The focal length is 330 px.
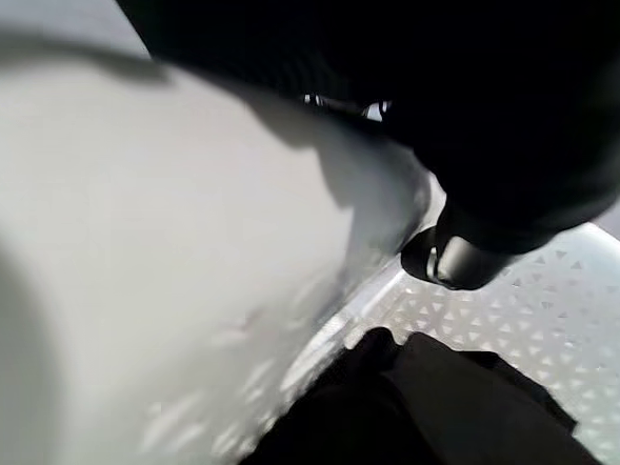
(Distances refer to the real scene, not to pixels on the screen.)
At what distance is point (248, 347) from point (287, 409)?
59 millimetres

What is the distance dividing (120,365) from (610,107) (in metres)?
0.070

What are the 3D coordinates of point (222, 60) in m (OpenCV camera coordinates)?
(-0.016, -0.032, 0.065)

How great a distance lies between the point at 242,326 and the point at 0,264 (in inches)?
1.26

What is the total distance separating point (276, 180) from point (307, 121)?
14mm

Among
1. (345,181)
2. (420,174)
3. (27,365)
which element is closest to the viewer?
(27,365)

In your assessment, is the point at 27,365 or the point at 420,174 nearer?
the point at 27,365

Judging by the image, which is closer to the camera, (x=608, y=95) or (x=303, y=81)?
(x=608, y=95)

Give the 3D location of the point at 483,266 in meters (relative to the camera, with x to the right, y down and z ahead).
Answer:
(0.044, 0.009, 0.081)

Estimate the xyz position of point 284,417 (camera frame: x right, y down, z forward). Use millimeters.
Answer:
(-8, 61, 105)

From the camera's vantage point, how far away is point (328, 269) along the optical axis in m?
0.069

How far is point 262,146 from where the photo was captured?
0.050 m

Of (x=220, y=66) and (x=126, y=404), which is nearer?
(x=126, y=404)

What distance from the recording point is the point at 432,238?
0.097m

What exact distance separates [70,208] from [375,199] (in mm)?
53

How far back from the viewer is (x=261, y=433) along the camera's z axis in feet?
0.316

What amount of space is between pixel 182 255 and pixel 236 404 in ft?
0.134

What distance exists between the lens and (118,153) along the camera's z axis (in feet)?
0.126

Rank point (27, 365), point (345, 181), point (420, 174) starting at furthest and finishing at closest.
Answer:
1. point (420, 174)
2. point (345, 181)
3. point (27, 365)

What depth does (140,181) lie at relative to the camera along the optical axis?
0.039 metres

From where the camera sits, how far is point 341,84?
2.52 inches

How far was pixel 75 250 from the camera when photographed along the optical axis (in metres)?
0.035

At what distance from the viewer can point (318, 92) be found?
66 millimetres
